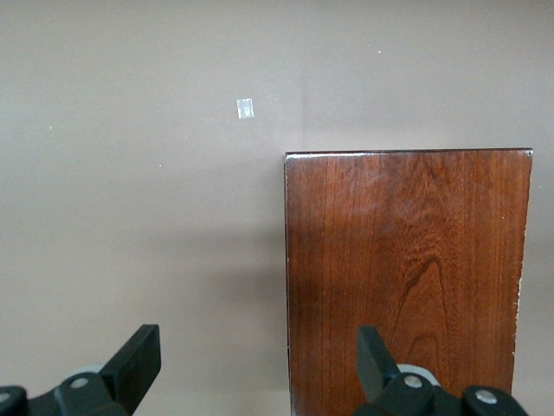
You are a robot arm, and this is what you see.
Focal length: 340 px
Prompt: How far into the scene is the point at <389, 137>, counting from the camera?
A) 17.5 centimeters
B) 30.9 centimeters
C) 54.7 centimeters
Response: C)

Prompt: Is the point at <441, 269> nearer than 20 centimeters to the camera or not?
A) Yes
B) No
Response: B)

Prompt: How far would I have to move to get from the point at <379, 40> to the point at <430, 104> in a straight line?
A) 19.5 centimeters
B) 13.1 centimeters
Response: B)

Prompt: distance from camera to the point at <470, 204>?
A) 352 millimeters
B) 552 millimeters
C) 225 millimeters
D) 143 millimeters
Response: A)

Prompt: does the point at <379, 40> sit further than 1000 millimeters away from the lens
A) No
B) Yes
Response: A)

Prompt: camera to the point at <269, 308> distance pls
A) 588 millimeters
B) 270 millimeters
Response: A)

